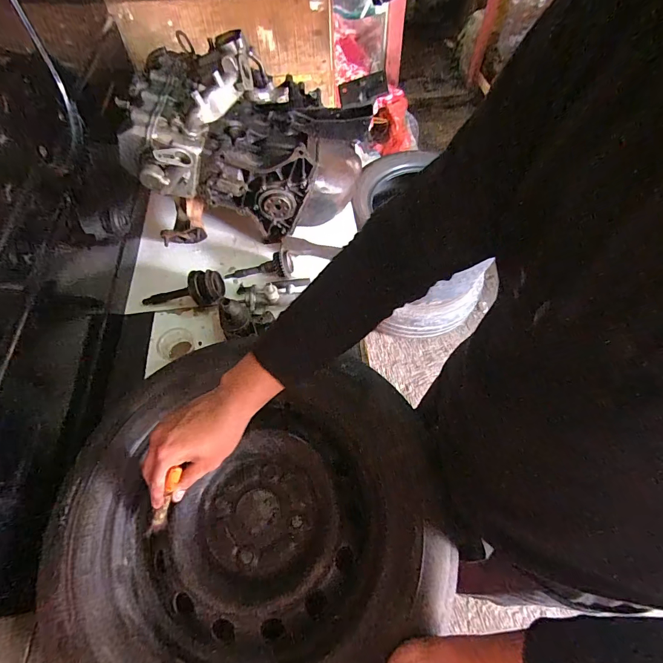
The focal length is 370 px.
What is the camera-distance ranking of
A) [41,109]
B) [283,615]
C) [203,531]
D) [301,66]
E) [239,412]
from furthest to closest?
[301,66] → [41,109] → [203,531] → [283,615] → [239,412]

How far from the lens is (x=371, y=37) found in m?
2.096

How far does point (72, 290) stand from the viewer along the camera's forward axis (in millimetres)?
847

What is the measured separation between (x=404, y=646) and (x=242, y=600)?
204 mm

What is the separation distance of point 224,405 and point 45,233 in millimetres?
697

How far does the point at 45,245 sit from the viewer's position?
0.804m

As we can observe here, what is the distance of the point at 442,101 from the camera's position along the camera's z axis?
2.169 m

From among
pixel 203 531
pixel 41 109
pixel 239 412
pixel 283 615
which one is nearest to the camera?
pixel 239 412

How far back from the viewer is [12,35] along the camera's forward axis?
24.29 inches

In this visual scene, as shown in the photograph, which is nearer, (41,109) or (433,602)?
(433,602)

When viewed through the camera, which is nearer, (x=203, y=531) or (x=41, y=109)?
(x=203, y=531)

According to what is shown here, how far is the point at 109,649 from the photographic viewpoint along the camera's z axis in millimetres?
422

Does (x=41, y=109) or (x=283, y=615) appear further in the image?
(x=41, y=109)

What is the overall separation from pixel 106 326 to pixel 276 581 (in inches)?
24.02

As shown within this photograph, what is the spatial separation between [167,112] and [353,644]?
2.996 feet

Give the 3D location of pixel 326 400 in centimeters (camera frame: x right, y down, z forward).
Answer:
(-0.7, 11.0, 59.1)

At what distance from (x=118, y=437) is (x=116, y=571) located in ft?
0.541

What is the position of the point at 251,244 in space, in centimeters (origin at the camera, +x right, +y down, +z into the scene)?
(-20.0, -21.9, 93.4)

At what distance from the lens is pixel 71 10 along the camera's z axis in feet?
2.585

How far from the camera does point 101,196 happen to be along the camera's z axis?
2.812 ft

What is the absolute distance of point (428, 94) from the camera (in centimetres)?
220.9

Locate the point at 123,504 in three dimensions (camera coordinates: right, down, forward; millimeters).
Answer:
(-282, 234, 505)

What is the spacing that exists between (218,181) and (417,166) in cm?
81.3
